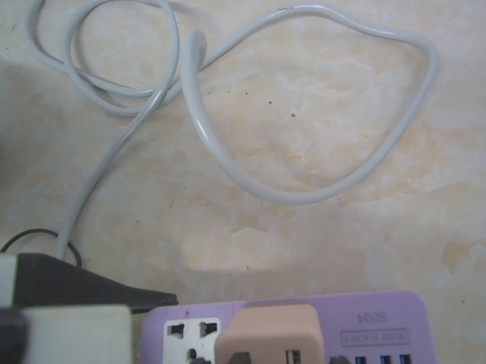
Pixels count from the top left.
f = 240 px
Straight-line range from the fingertips to the lilac power strip: 0.064 m.
